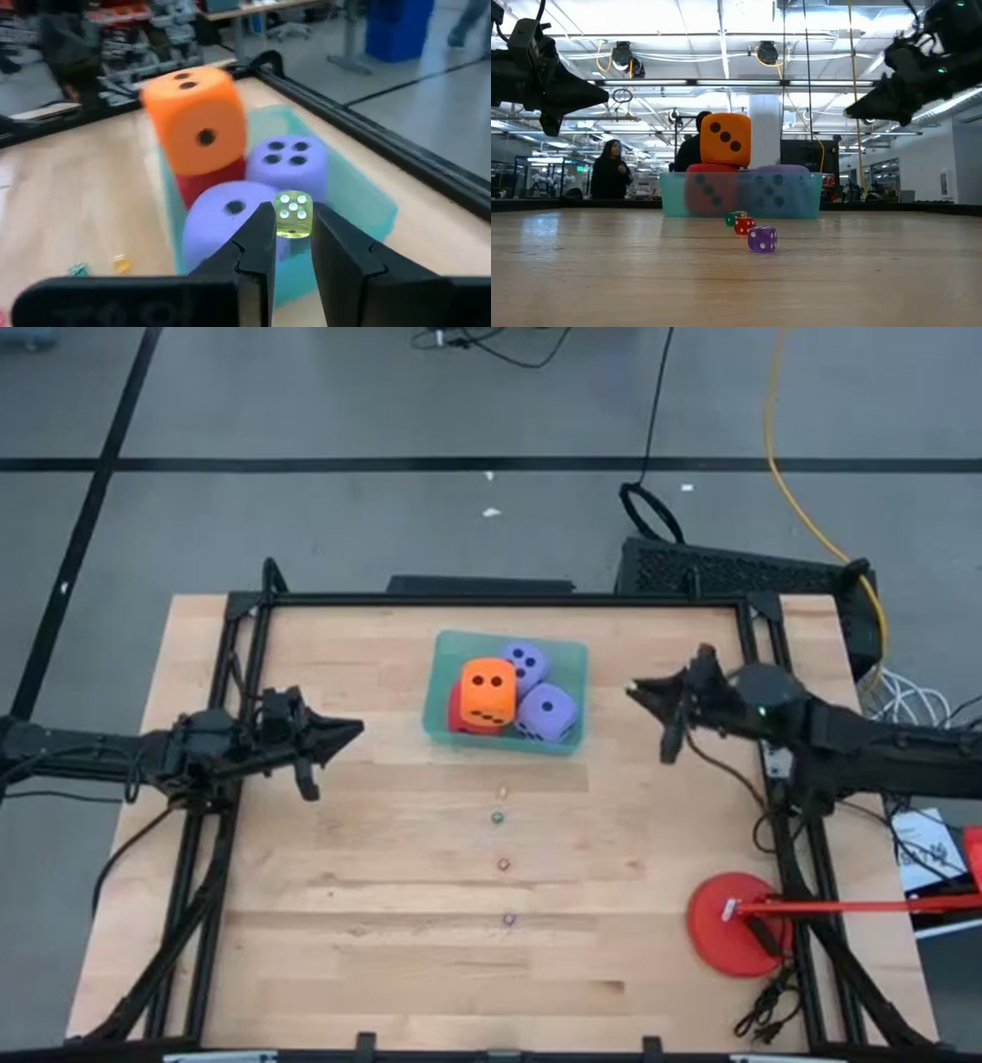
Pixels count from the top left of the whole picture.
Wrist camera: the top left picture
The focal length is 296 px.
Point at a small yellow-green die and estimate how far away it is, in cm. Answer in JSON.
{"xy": [290, 216], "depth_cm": 10.7}
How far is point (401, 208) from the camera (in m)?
0.34
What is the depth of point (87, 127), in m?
0.60
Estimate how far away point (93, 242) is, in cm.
34.8
